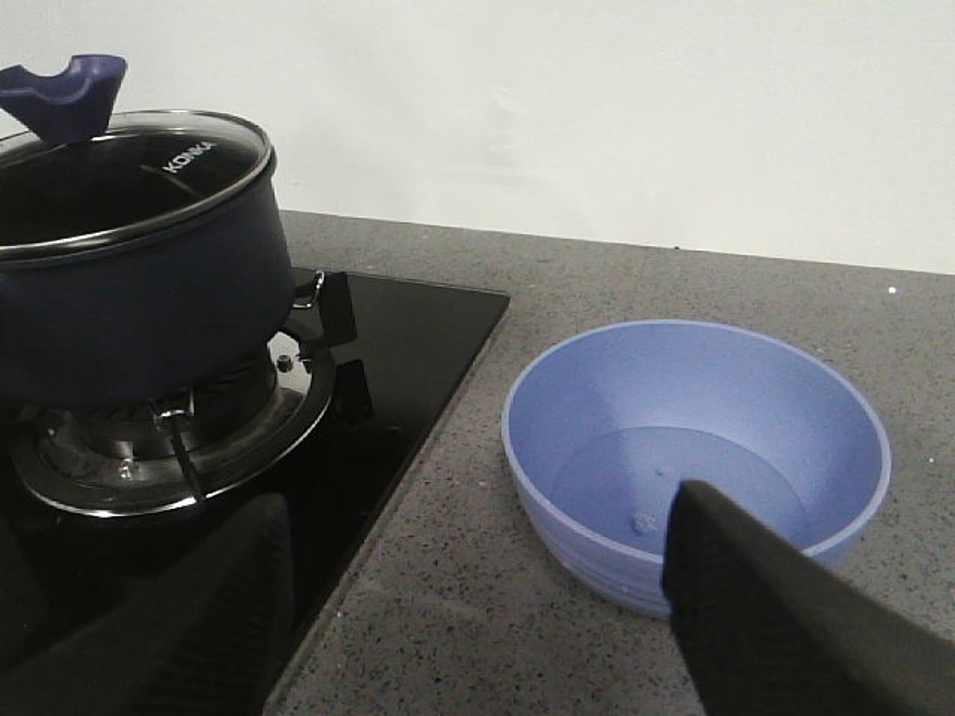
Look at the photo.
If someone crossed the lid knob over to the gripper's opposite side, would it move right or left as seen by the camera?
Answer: right
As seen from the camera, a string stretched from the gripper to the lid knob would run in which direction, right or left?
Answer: left
